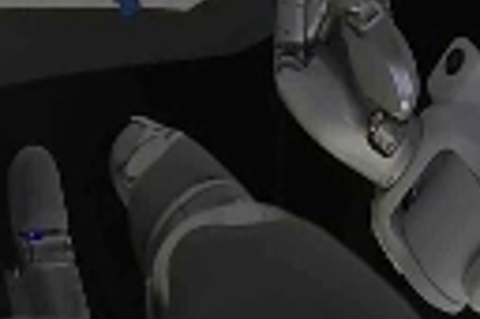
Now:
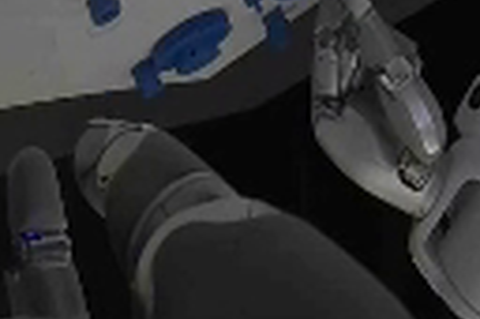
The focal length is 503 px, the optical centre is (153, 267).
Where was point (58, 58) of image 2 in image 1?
out of view
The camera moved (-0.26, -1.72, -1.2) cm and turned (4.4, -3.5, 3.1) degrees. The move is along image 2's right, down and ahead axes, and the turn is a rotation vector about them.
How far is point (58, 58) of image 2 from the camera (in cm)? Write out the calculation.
In image 1: out of view, so can't triangulate
Estimated depth ≈ 29.0 cm
